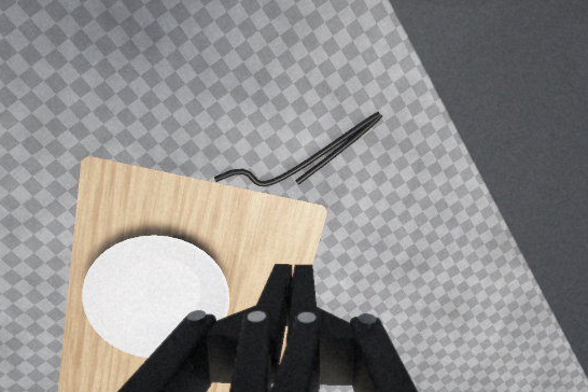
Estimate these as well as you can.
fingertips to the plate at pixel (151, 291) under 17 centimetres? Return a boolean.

false

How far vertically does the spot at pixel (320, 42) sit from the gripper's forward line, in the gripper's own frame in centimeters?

up by 10.3 centimetres

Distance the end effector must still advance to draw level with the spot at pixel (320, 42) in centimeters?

~27.7 centimetres

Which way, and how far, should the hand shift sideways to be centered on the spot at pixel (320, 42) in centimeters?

right by 0.5 centimetres

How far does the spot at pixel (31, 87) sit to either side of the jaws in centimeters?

left by 24.7 centimetres

